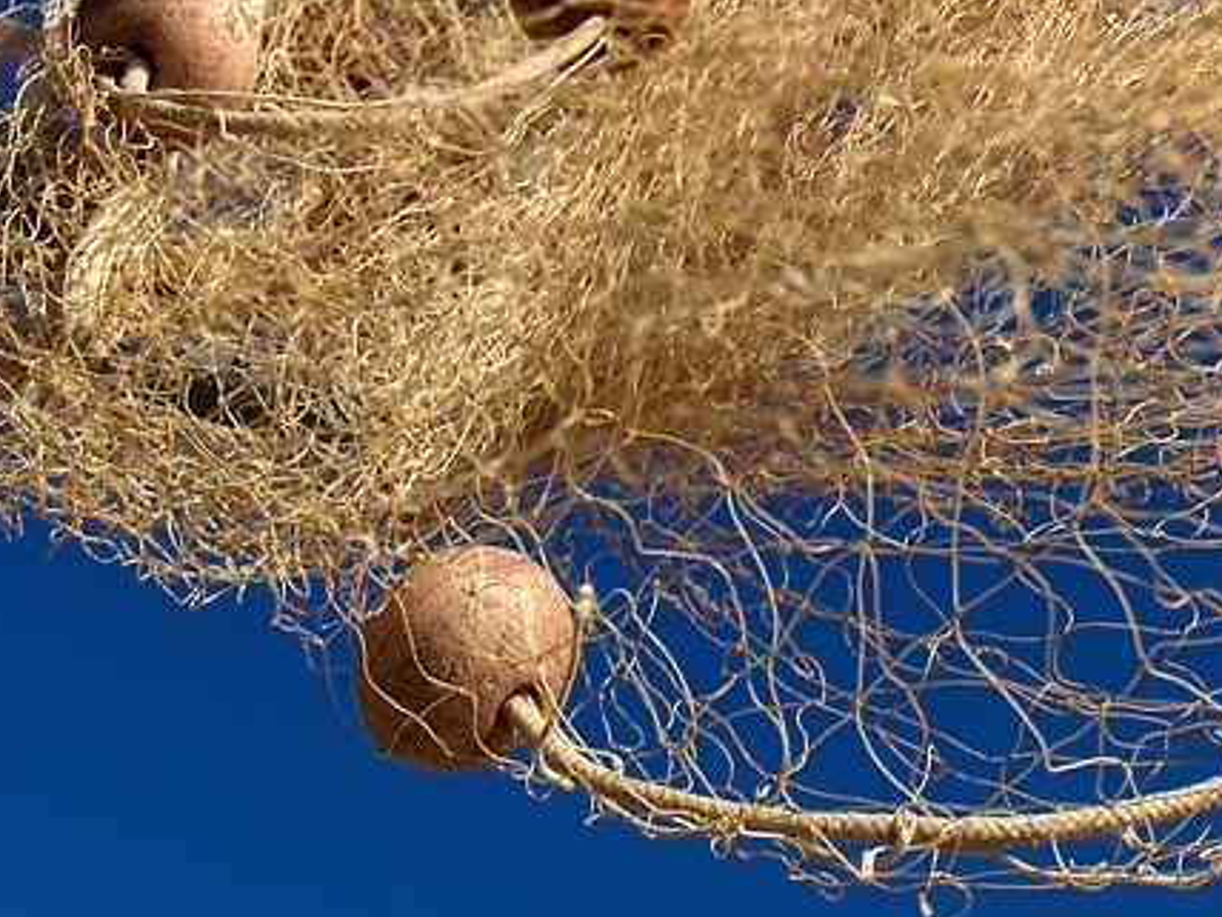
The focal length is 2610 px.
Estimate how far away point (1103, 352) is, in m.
0.804
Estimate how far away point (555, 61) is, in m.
0.850
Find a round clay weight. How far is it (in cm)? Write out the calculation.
Location: (461, 655)
Endpoints: (375, 744), (546, 572)
Apparent span = √((546 - 375)² + (744 - 572)²) = 243 px
Real span ≈ 7.0 cm
Depth = focal length × real span / apparent span = 2610 × 7.0 / 243 = 75.2 cm
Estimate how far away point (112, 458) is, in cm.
80.9
